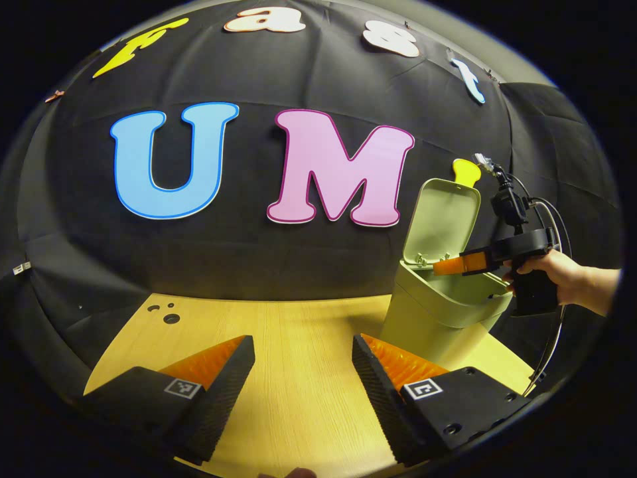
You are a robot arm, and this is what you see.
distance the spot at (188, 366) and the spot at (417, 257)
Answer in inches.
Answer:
~17 inches
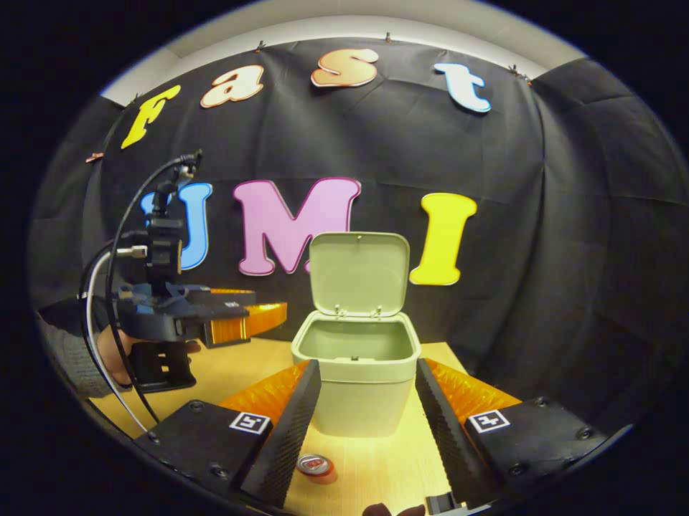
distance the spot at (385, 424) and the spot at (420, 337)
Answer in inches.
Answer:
~18 inches
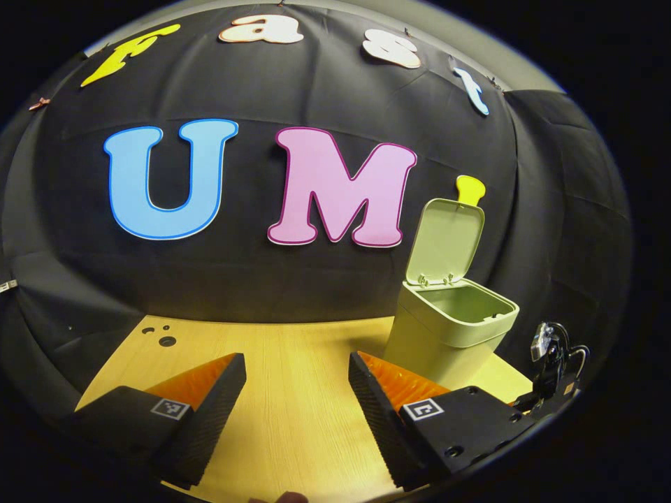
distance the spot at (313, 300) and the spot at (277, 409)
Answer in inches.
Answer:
~14 inches
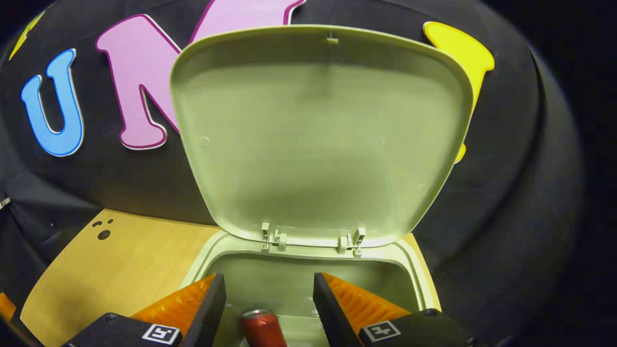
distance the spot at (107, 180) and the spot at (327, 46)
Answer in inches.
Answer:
~24 inches
